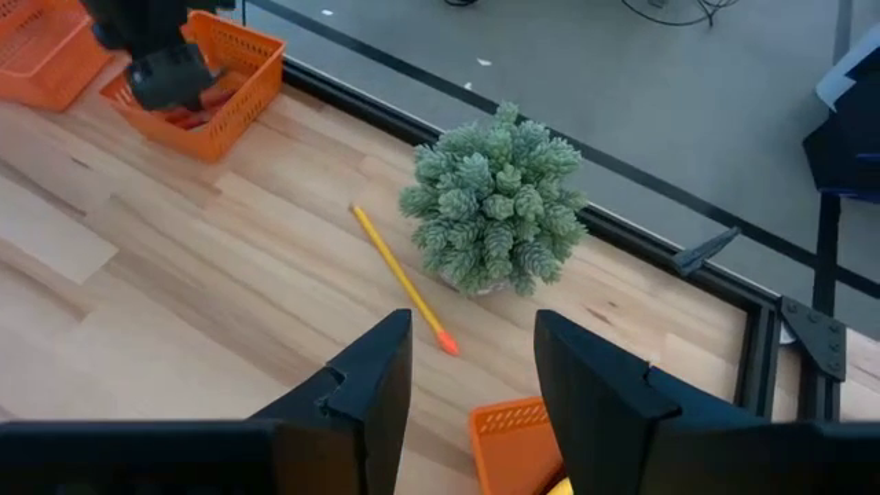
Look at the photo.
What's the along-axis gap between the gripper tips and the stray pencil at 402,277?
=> 27.6 cm.
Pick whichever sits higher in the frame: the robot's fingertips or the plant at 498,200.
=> The plant at 498,200.
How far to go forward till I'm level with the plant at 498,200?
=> 20.1 cm.
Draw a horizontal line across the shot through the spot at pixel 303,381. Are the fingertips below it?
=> No.
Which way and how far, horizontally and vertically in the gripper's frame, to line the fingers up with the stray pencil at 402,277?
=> 4.2 cm left and 11.1 cm down.
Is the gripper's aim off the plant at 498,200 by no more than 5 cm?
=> Yes.
